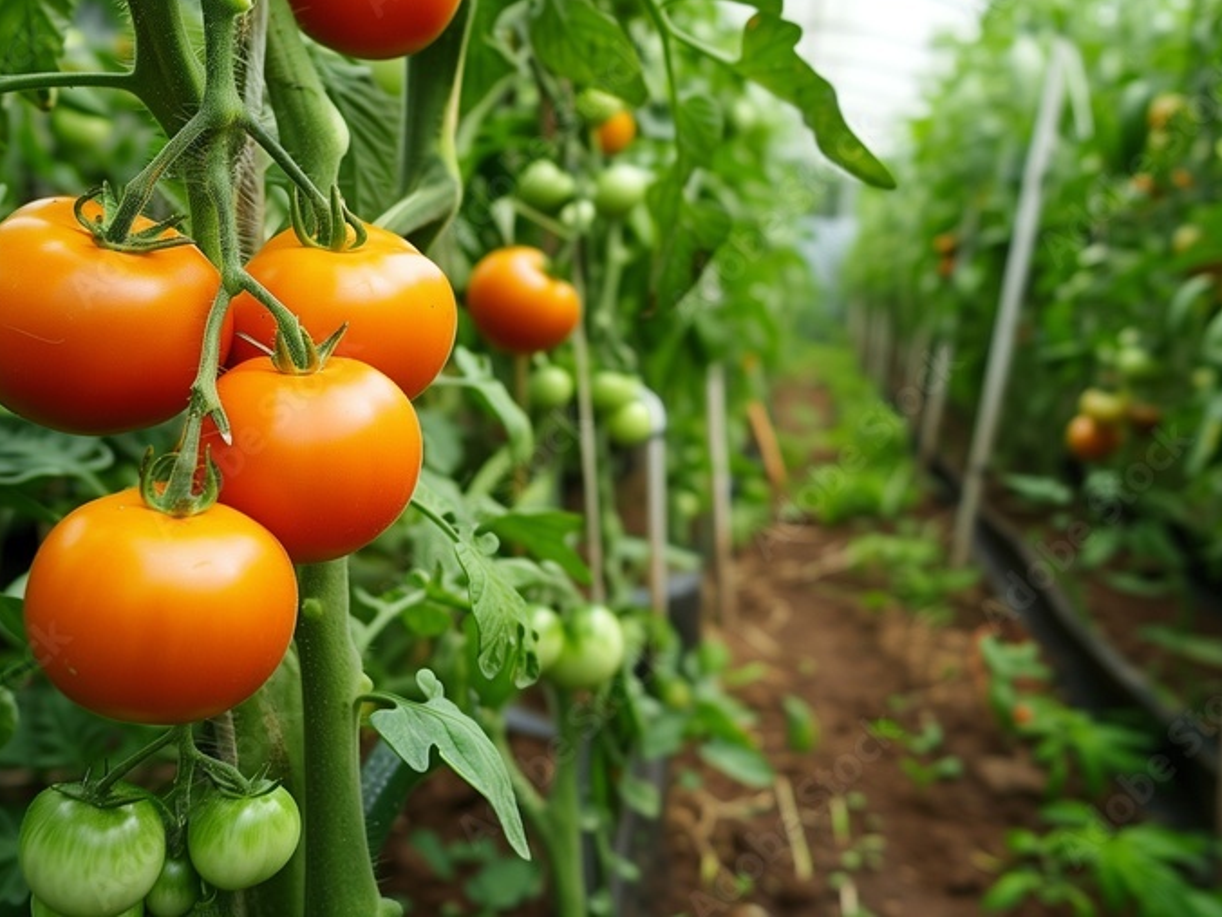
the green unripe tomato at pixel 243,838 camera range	37.2 centimeters.
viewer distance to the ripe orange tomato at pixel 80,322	33.5 centimeters.
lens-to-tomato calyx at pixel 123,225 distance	34.4 centimeters.
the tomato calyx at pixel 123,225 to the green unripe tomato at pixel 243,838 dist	19.4 centimeters.
